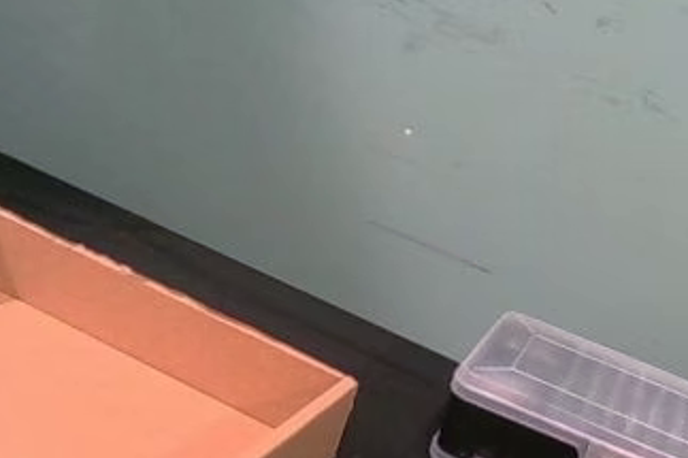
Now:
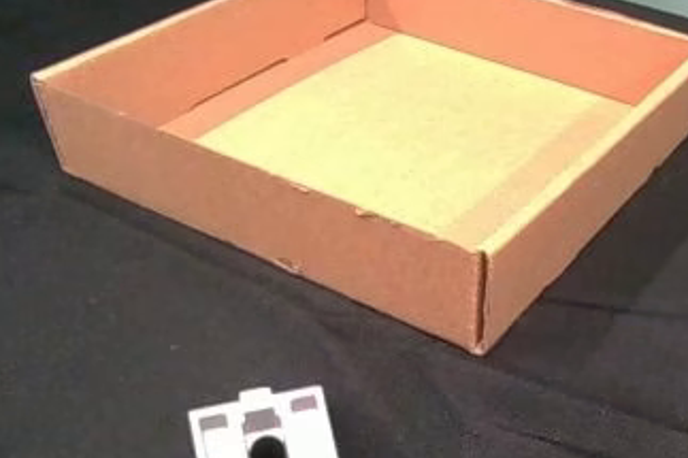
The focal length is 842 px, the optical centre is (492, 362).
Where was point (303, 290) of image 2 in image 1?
out of view
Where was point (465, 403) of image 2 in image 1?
out of view
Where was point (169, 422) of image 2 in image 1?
out of view
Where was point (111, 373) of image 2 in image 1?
out of view
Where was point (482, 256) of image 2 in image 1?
out of view
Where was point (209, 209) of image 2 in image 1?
out of view
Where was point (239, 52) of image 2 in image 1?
out of view
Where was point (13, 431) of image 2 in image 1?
out of view
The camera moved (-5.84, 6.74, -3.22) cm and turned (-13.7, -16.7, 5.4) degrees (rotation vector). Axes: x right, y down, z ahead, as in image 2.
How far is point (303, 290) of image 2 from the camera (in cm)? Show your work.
Match in image 1: out of view, so can't triangulate
Estimated depth ≈ 29.2 cm
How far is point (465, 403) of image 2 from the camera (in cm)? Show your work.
Match in image 1: out of view, so can't triangulate
Estimated depth ≈ 25.8 cm
